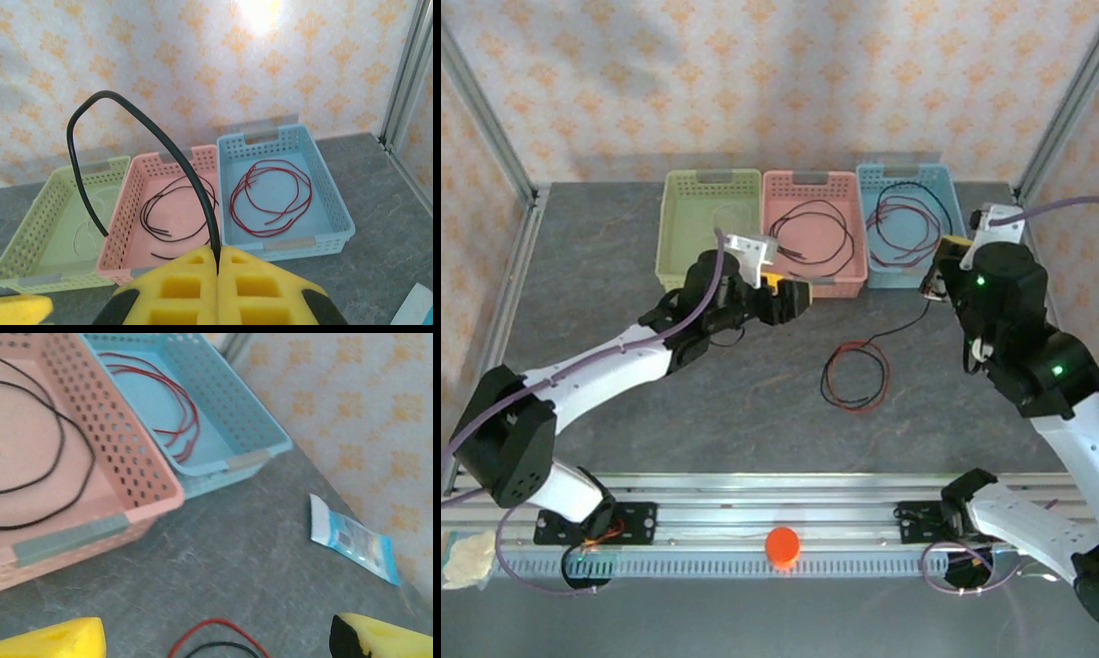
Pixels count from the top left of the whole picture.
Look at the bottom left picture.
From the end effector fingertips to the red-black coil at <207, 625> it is 26.0 cm.
